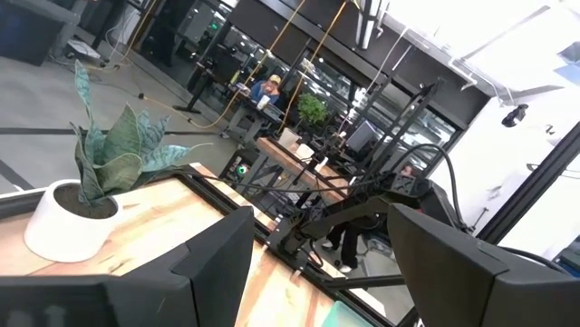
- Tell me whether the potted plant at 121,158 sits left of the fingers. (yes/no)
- yes
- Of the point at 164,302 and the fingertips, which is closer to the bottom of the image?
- the point at 164,302
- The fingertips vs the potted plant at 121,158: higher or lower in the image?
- lower
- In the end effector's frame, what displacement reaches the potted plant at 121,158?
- left 211 mm; down 52 mm; forward 226 mm
